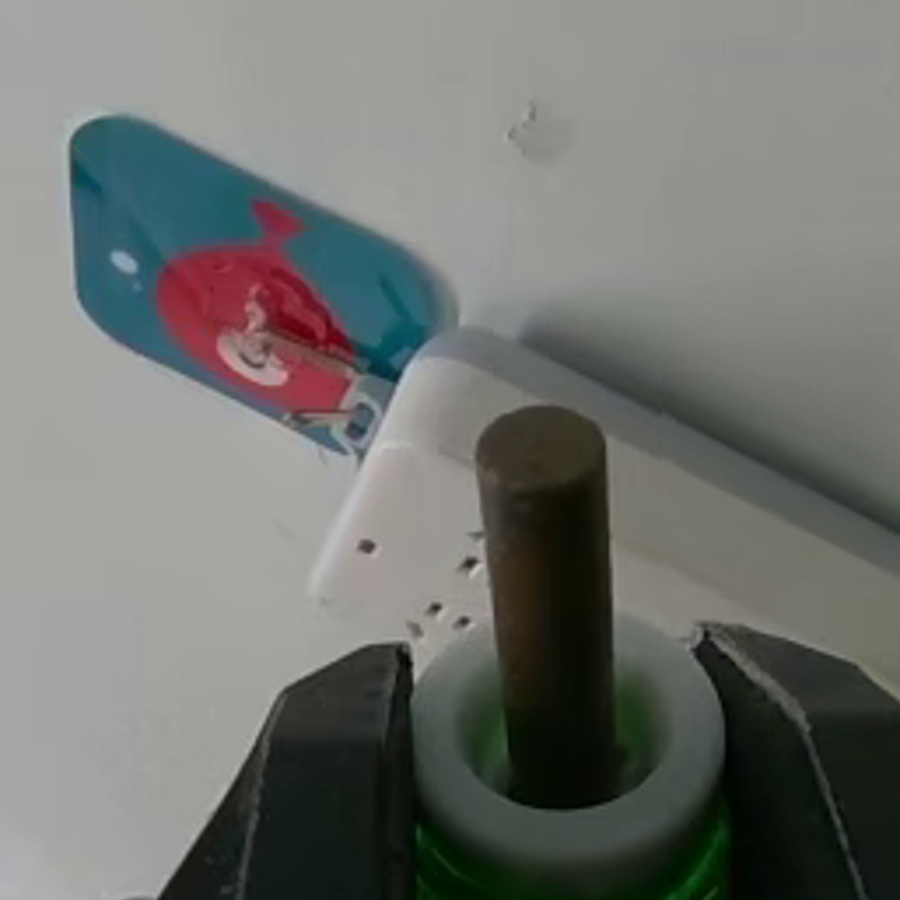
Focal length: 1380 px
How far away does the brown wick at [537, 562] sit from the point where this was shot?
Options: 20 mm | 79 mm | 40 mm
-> 79 mm
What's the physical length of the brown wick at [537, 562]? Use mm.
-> 25 mm
